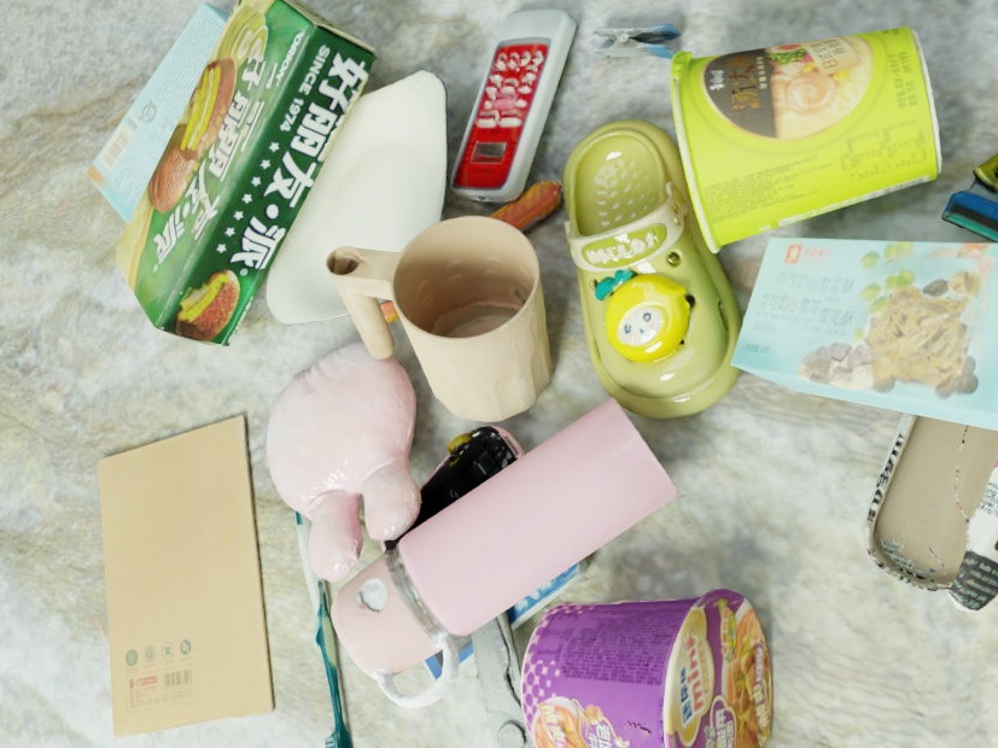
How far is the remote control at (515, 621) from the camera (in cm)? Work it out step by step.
Opposite edges: (429, 671), (585, 570)
Actual span across the view ~ 11.2 cm
Span in pixels = sqrt((585 - 429)**2 + (671 - 570)**2) = 186 px
Focal length ~ 1110 px
Distance = focal length * actual span / span in pixels = 1110 * 11.2 / 186 = 66.8 cm
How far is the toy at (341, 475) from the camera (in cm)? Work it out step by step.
Opposite edges: (342, 347), (342, 579)
Actual span across the view ~ 15.0 cm
Span in pixels = 579 - 347 = 232 px
Distance = focal length * actual span / span in pixels = 1110 * 15.0 / 232 = 71.8 cm
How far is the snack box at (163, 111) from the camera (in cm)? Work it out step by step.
Opposite edges: (205, 3), (106, 200)
Actual span across the view ~ 17.3 cm
Span in pixels = sqrt((205 - 106)**2 + (200 - 3)**2) = 220 px
Distance = focal length * actual span / span in pixels = 1110 * 17.3 / 220 = 87.3 cm
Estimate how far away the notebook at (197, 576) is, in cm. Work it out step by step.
Opposite edges: (166, 438), (195, 724)
Actual span across the view ~ 20.9 cm
Span in pixels = sqrt((195 - 166)**2 + (724 - 438)**2) = 287 px
Distance = focal length * actual span / span in pixels = 1110 * 20.9 / 287 = 80.8 cm
